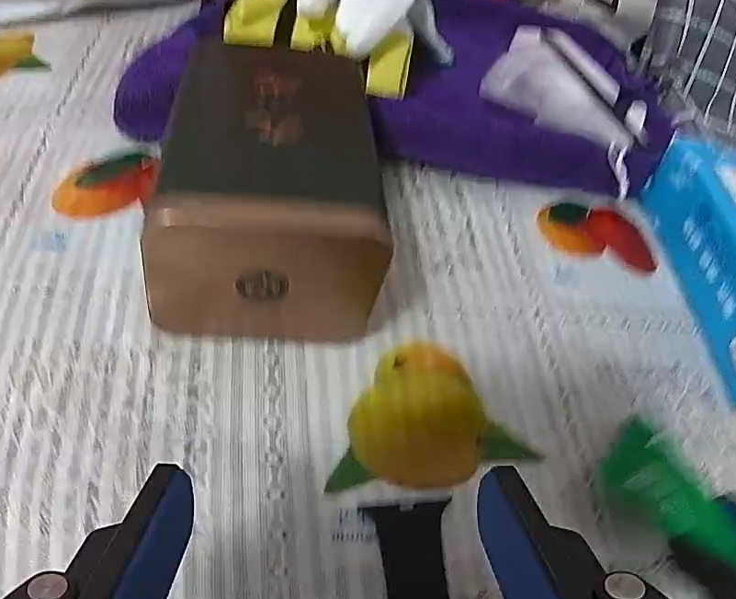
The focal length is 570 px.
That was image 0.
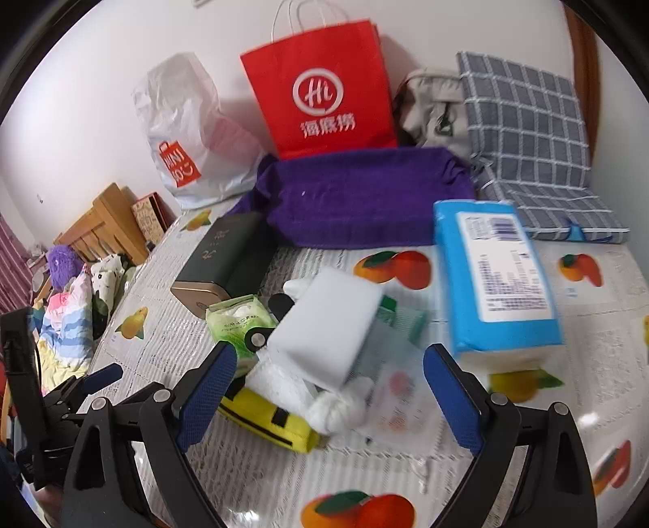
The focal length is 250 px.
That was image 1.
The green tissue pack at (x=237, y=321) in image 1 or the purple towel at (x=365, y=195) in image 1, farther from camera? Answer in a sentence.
The purple towel lies farther out.

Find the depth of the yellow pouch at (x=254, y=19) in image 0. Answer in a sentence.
I'd estimate 290 millimeters.

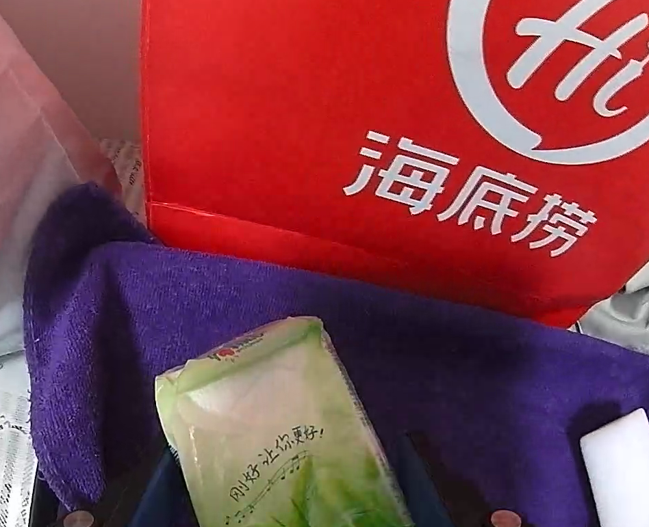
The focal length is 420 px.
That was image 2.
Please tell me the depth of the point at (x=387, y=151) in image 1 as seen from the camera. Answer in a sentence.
I'd say 383 millimeters.

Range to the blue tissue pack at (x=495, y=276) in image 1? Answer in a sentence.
It's 157 millimeters away.

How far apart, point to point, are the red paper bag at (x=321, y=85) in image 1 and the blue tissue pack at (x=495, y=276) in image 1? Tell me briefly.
About 380 millimeters apart.

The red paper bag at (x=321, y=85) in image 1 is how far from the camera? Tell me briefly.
324 millimeters from the camera.

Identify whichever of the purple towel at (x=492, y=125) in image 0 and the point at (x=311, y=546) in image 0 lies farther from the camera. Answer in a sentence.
It's the purple towel at (x=492, y=125) in image 0.

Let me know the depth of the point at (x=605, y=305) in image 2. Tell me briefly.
Approximately 234 millimeters.

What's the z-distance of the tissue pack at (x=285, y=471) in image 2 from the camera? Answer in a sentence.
I'd say 88 millimeters.

